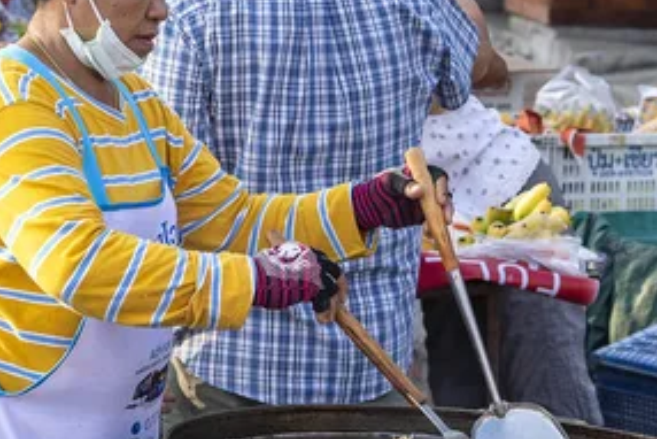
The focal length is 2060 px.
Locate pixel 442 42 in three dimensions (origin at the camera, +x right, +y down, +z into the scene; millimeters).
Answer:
(248, -386, 4515)

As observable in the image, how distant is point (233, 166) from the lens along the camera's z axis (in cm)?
435

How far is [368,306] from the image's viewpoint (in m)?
4.43

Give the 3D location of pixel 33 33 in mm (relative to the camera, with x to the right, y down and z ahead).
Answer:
(-514, -325, 3571)

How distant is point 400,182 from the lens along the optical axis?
3.74 metres

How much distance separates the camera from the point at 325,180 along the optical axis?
4368 mm

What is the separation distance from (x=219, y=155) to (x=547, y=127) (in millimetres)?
3285

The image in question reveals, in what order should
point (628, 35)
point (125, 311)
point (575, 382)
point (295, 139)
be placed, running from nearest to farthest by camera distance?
point (125, 311)
point (295, 139)
point (575, 382)
point (628, 35)

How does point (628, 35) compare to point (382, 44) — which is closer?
point (382, 44)

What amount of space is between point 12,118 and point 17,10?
22.3 ft

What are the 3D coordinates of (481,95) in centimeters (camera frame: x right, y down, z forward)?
(67, -54, 904)

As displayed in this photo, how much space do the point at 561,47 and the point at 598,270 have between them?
1063 cm

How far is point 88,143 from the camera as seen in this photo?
11.4 feet

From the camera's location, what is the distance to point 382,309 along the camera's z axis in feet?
14.6

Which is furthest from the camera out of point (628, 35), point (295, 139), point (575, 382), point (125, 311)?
point (628, 35)

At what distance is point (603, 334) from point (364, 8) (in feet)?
10.9

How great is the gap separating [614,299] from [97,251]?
429cm

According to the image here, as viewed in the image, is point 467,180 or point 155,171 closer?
point 155,171

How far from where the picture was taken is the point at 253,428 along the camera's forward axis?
13.7 ft

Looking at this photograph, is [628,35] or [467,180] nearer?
[467,180]

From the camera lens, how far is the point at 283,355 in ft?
14.2

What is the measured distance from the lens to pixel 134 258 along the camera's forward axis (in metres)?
3.25

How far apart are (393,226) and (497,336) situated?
233cm
